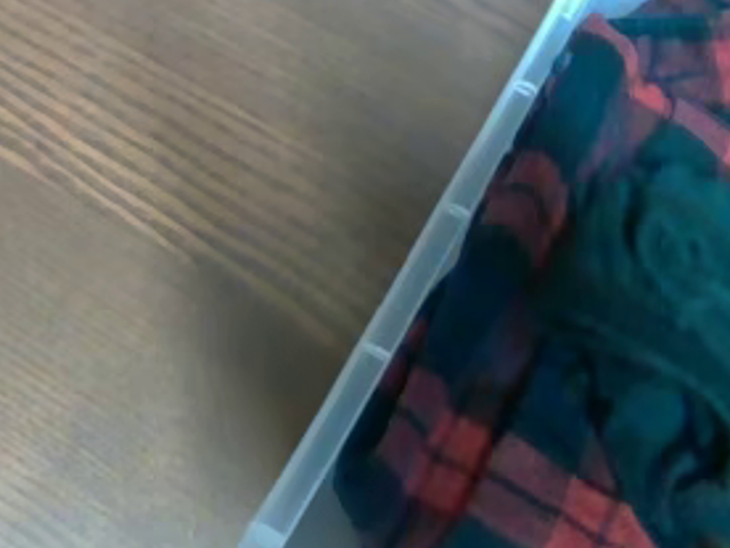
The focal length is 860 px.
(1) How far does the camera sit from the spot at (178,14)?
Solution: Depth: 16.4 in.
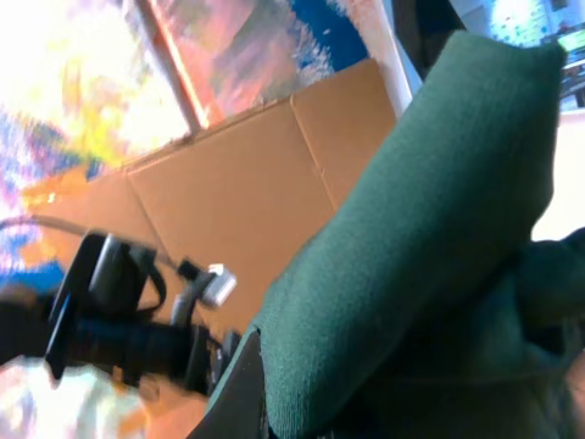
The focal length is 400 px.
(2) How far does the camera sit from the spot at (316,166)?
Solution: Depth: 35.7 in.
